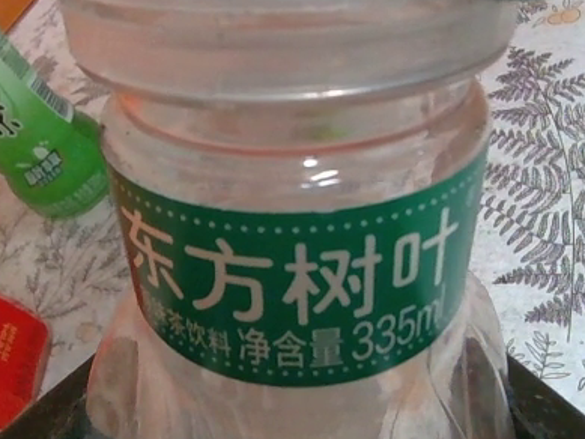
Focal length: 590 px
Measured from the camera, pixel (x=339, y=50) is 5.4 cm away.
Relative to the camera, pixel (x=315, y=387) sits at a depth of 7.0 cm.
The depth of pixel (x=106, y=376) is 8.1 cm.
